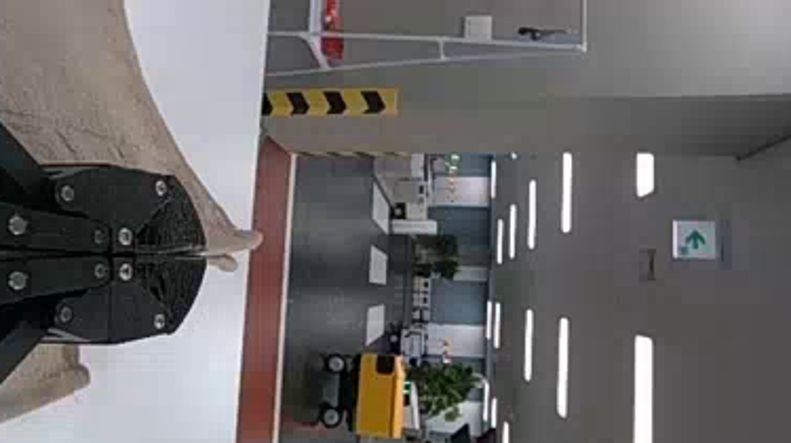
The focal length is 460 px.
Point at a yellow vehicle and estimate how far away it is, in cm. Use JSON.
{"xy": [372, 374], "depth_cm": 417.9}
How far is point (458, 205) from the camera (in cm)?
1468.6
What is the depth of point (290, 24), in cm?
226.6
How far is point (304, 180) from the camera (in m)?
3.713
